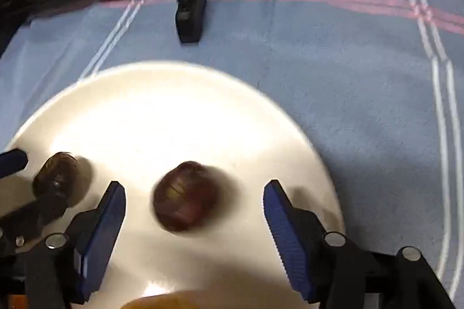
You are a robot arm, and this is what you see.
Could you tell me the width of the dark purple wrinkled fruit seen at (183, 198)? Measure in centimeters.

3.9

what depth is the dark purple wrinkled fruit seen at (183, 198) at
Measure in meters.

0.145

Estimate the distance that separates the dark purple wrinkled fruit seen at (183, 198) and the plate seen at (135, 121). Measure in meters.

0.078

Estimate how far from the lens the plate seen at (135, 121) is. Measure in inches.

7.9

